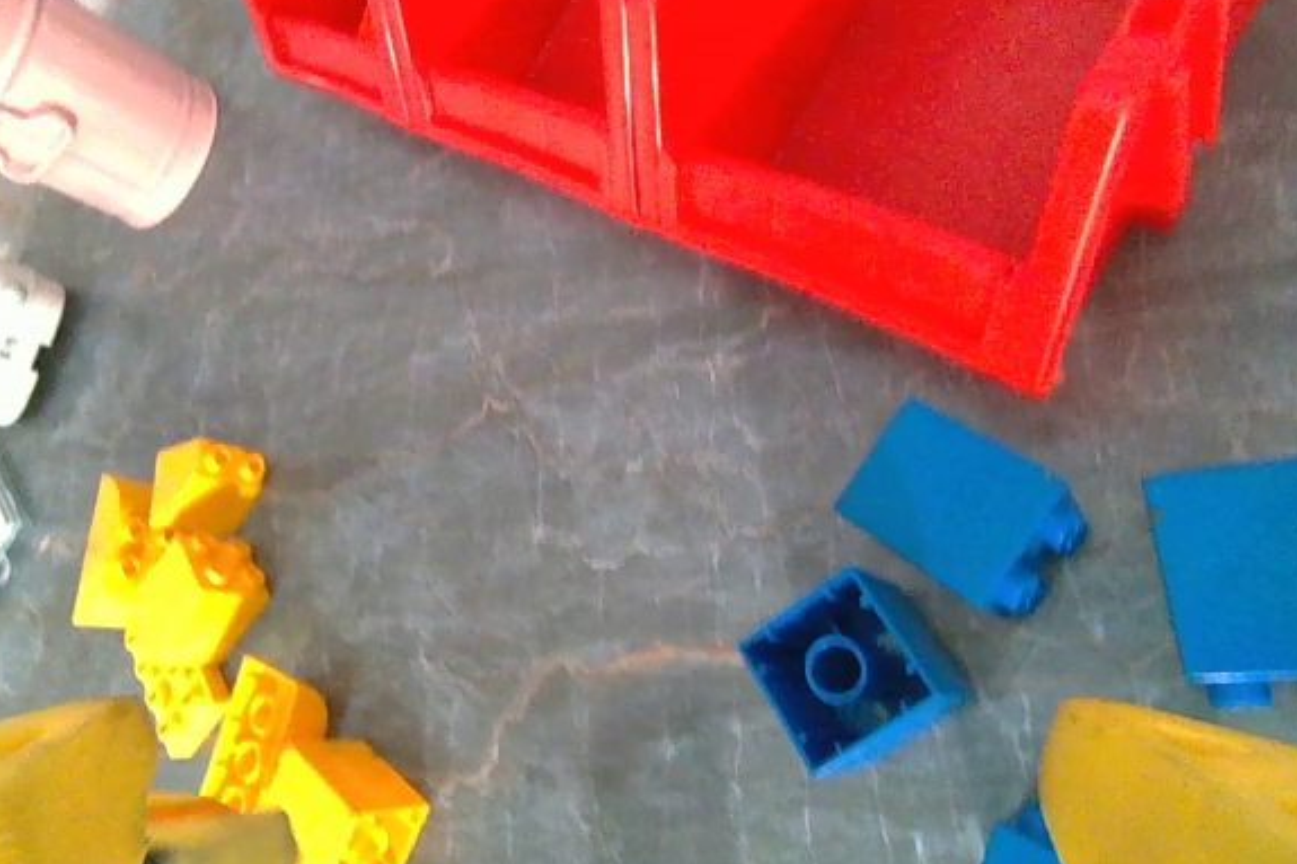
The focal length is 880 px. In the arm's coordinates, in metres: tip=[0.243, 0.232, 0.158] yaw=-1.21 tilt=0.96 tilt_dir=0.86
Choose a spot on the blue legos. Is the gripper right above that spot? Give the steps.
Blue legos: pixel (849, 666)
Spot straight below the gripper: (905, 735)
Offset right in the image ≈ -0.011 m
Offset up in the image ≈ 0.015 m
Image right, in the arm's axes = (cos(yaw), sin(yaw)) = (cos(-1.21), sin(-1.21)) = (0.353, -0.936)
Image up, in the arm's axes = (-sin(yaw), cos(yaw)) = (0.936, 0.353)
Move = offset right · image right + offset up · image up = -0.011 · (0.353, -0.936) + 0.015 · (0.936, 0.353) = (0.010, 0.016) m
New position = tip + move = (0.243, 0.232) + (0.010, 0.016) = (0.253, 0.248) m
Length of the move = √(0.010² + 0.016²) = 0.019 m
Lined up (within 0.02 m)? 0.019 < 0.02, so yes
